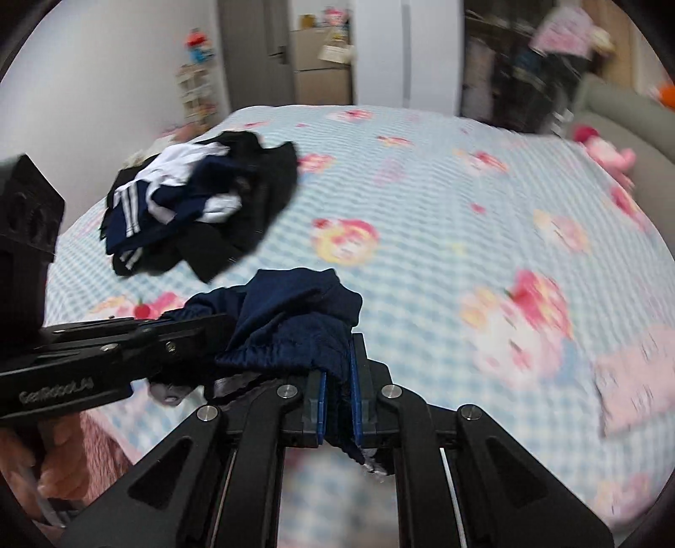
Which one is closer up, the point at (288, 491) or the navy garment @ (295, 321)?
navy garment @ (295, 321)

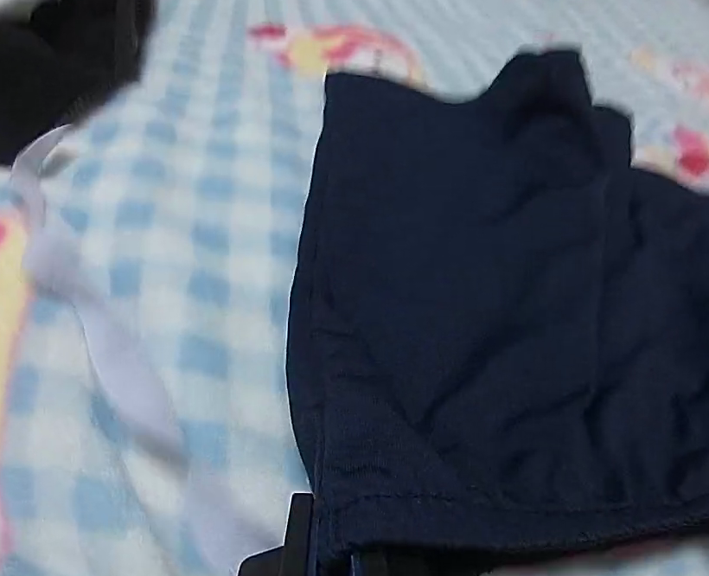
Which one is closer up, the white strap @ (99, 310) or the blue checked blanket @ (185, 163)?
white strap

